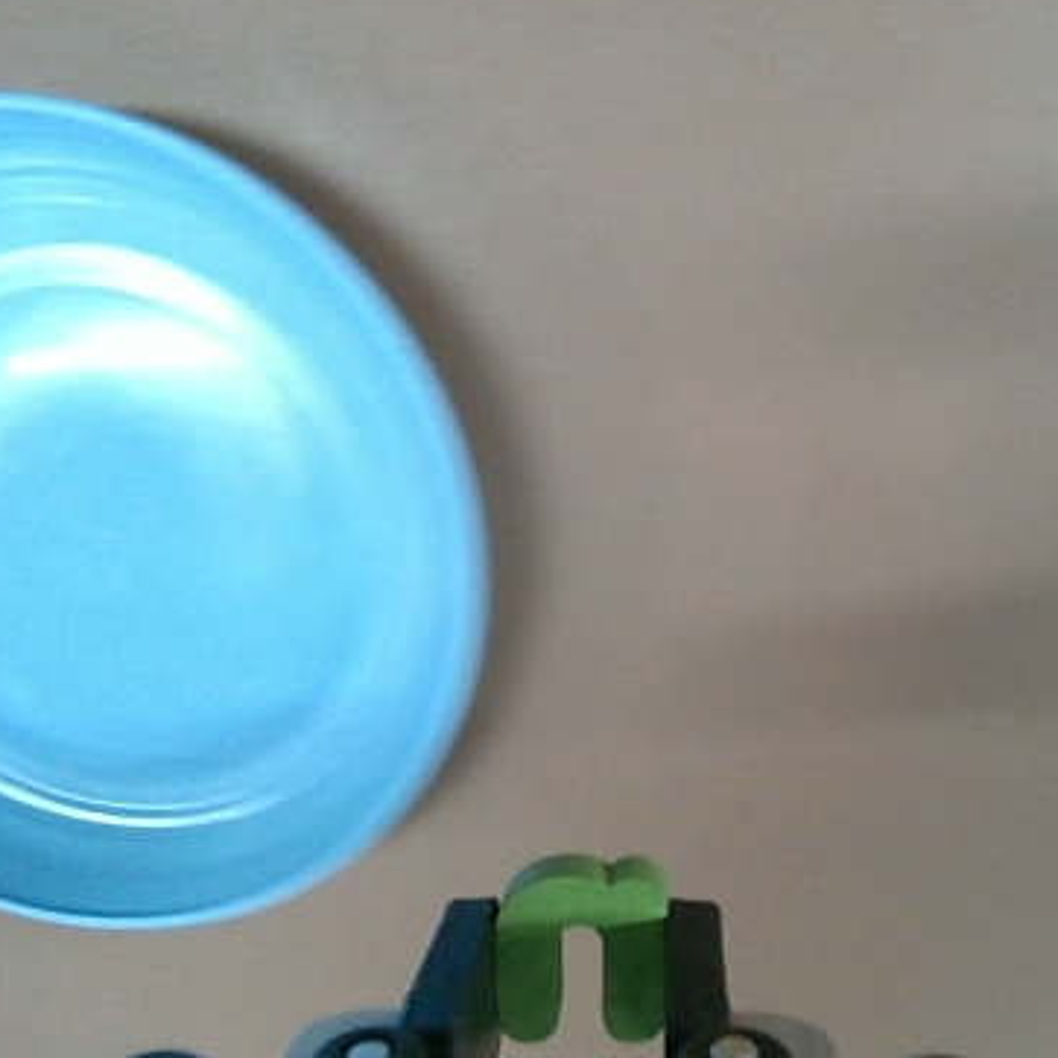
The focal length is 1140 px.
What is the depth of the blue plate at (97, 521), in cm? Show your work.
Real size ≈ 19.6 cm
Edges: (96, 109), (96, 925)
Apparent size = 925 − 109 = 816 px
Distance from the camera = focal length × real size ÷ apparent size = 1140 × 19.6 ÷ 816 = 27.4 cm
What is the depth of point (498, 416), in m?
0.271
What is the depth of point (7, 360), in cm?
26.8
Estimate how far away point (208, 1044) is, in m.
0.331
